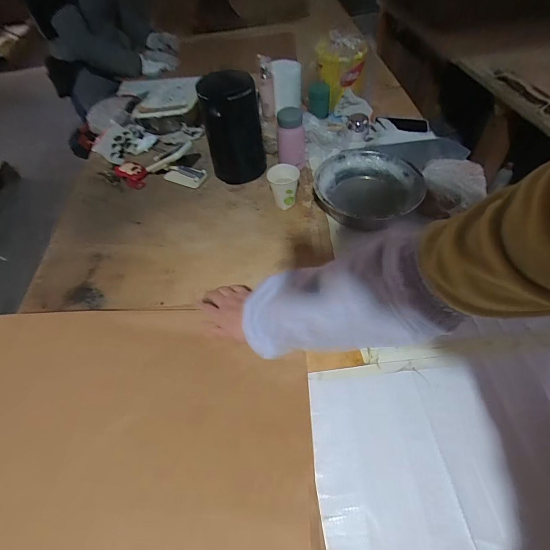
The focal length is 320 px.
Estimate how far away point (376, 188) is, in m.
0.710
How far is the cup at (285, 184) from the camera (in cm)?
75.3
